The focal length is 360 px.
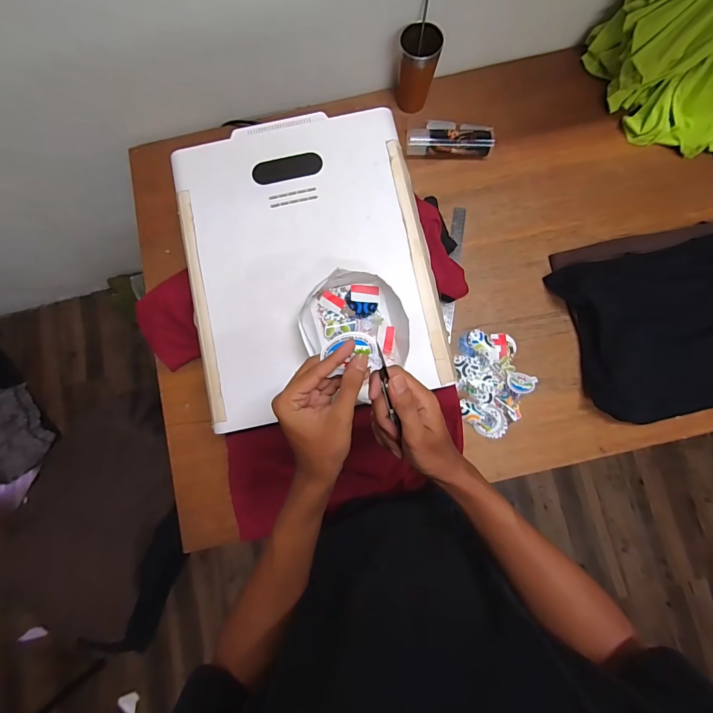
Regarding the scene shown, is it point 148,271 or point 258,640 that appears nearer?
point 258,640

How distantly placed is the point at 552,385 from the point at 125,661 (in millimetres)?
1925

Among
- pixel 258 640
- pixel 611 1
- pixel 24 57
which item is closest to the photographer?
pixel 258 640

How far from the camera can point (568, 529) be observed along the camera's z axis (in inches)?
59.18

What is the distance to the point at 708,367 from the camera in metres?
0.751

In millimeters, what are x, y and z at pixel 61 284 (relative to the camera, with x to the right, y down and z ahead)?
(-1242, -305, 1471)

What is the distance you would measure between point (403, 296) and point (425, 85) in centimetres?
50.4

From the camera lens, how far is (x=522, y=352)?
766mm

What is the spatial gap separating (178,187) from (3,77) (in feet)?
3.727

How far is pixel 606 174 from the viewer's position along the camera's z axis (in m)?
0.793

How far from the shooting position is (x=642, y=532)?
5.029 feet

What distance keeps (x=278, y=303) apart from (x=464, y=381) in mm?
407

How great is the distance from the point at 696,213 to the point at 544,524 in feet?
4.004

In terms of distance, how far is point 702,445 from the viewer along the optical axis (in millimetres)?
1557

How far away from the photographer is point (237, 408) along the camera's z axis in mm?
584

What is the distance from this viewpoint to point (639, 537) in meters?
1.531

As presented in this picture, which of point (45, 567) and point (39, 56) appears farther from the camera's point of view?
point (39, 56)

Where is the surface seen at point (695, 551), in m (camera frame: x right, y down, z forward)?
(1.362, 0.783, 1.537)

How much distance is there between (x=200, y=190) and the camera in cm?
60.5

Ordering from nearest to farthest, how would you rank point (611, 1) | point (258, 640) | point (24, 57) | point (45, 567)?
1. point (258, 640)
2. point (611, 1)
3. point (45, 567)
4. point (24, 57)

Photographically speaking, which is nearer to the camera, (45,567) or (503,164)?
(503,164)

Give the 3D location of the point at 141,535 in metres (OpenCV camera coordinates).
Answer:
(-0.512, 0.422, 0.859)

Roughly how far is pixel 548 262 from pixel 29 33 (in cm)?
175.5
